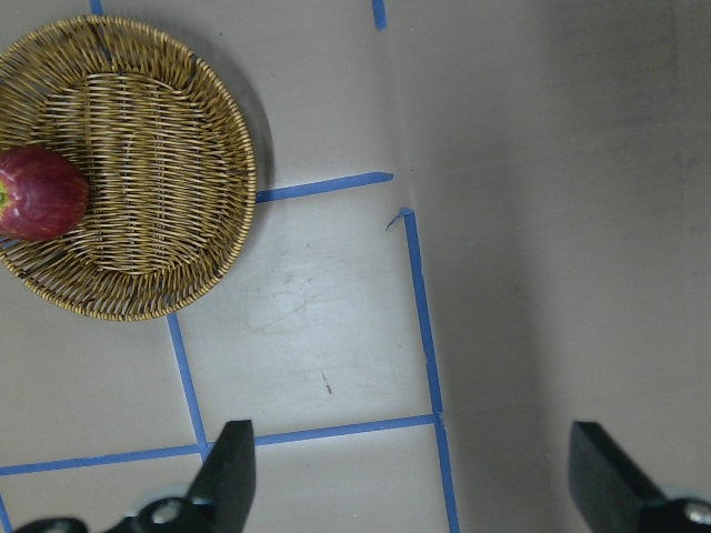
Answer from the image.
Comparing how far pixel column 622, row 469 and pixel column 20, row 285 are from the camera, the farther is pixel column 20, row 285.
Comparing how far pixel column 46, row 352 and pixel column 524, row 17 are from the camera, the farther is pixel column 46, row 352.
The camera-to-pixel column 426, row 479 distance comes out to 507 mm.
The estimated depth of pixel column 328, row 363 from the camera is 488 mm.
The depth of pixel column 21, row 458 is 523 mm.
